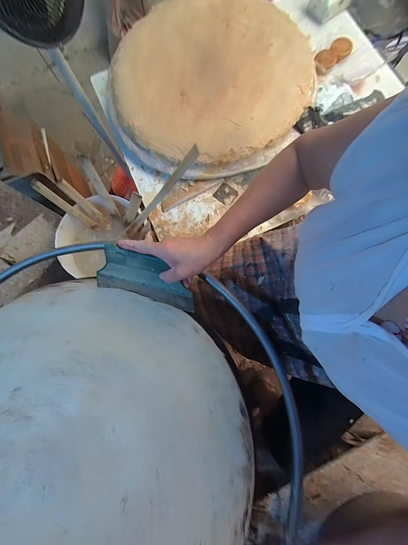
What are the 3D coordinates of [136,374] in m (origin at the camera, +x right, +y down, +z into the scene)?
(-0.130, 0.196, 0.407)

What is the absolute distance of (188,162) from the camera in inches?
18.88

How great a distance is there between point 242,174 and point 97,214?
19.30 inches

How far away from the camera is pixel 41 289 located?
0.44m

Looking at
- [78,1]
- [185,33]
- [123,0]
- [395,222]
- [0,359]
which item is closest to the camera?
[395,222]

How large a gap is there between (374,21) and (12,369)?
2.73 metres

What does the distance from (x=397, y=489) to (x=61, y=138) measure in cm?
231.0

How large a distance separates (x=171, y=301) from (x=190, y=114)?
60.1 centimetres

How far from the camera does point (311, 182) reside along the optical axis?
347mm

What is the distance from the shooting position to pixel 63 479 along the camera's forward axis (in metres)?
0.37

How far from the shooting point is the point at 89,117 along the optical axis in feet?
3.03

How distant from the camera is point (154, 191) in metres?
0.69

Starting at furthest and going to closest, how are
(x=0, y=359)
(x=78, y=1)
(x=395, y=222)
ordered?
(x=78, y=1) → (x=0, y=359) → (x=395, y=222)

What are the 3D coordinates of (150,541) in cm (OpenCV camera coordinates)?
(-9.1, 45.6, 35.7)

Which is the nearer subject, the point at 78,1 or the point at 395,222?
the point at 395,222

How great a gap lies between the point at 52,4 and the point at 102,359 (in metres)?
0.92

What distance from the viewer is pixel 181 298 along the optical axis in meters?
0.40

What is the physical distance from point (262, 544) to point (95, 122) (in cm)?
154.8

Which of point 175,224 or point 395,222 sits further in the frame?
point 175,224

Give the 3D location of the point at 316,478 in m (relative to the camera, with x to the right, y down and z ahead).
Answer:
(0.295, 0.539, 0.551)

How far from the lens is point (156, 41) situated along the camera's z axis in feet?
2.23

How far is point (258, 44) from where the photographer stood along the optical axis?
677mm

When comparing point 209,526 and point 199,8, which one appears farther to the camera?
point 199,8
